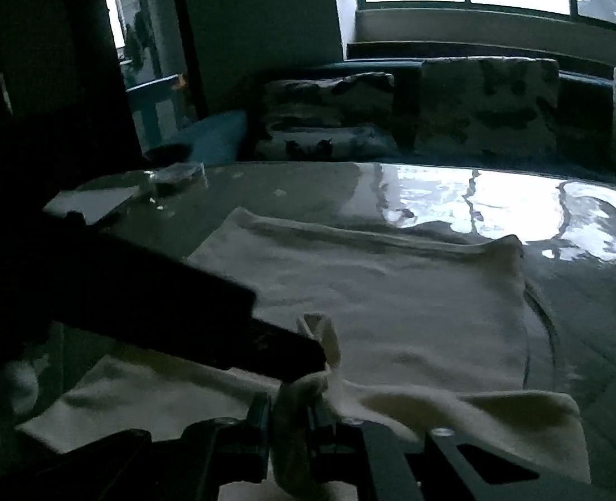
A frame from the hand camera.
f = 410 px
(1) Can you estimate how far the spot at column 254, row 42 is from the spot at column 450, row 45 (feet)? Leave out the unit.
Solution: 3.2
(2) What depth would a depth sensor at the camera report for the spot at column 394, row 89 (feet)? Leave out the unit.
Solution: 5.6
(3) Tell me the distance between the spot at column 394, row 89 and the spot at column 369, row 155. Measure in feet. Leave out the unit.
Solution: 1.2
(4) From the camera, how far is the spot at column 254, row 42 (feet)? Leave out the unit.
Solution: 6.2
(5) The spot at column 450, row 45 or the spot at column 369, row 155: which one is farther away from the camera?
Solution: spot at column 450, row 45
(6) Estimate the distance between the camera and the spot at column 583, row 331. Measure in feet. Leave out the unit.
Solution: 0.8
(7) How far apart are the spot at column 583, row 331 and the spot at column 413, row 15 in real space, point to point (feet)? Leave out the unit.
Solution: 8.0
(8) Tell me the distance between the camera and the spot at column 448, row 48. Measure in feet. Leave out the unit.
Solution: 6.1
